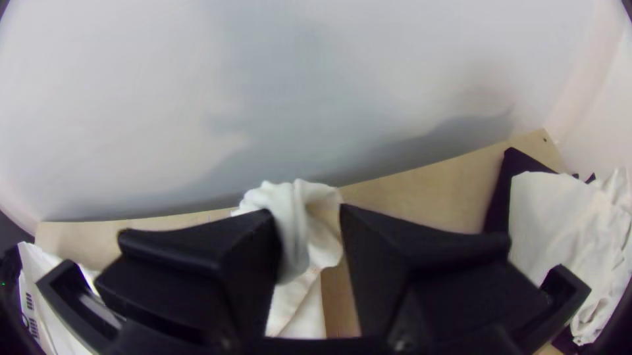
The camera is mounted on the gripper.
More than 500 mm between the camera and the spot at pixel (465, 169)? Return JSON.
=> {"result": false}
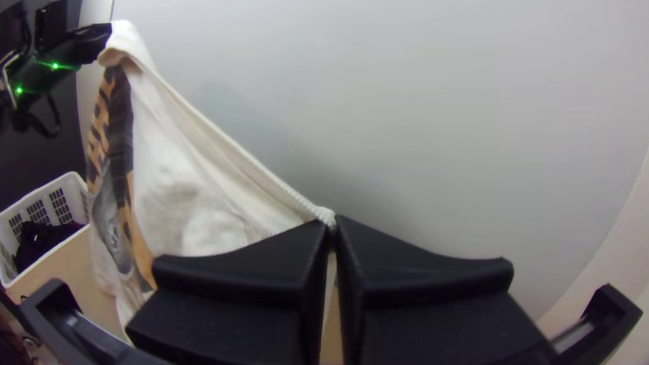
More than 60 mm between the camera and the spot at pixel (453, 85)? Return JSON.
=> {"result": true}
